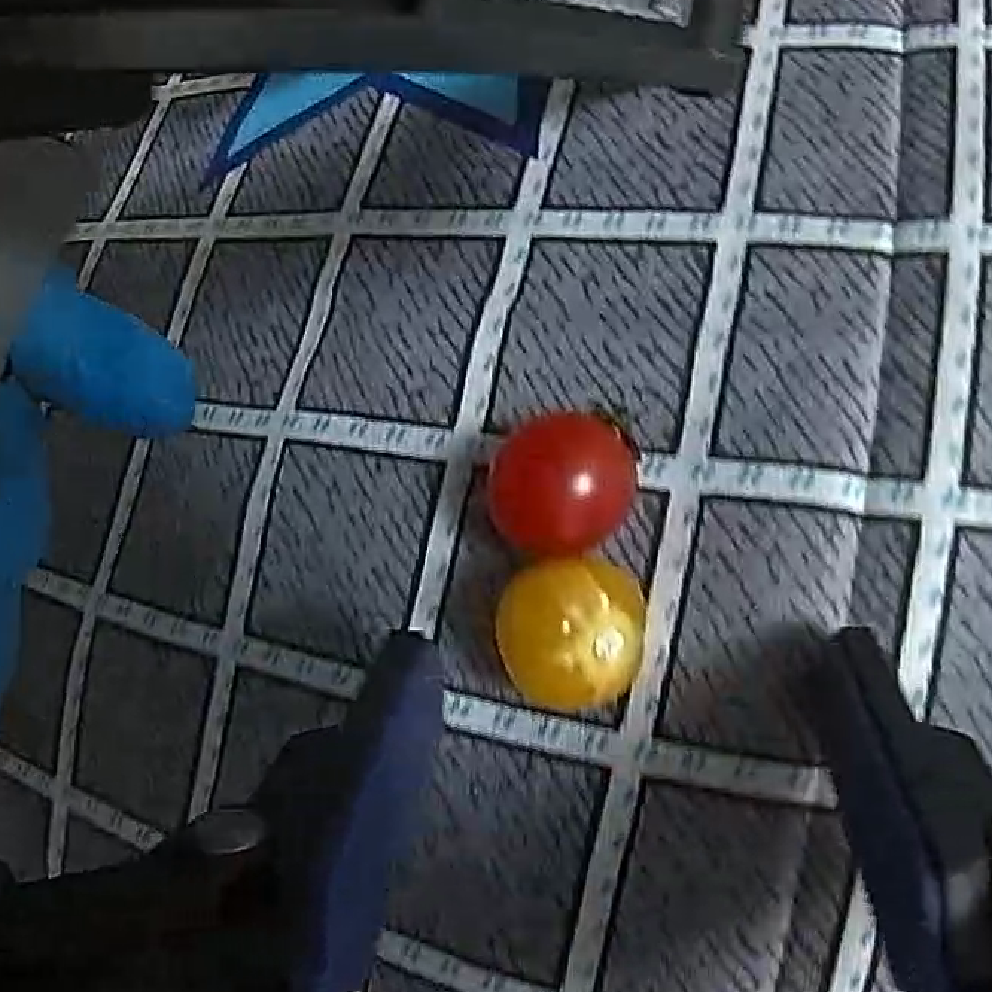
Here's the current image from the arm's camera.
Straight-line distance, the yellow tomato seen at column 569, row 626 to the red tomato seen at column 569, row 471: 0.9 inches.
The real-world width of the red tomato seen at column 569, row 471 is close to 0.8 inches.
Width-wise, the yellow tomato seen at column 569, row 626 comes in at 0.8 inches.
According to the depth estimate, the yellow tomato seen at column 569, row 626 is 4.8 inches from the camera.
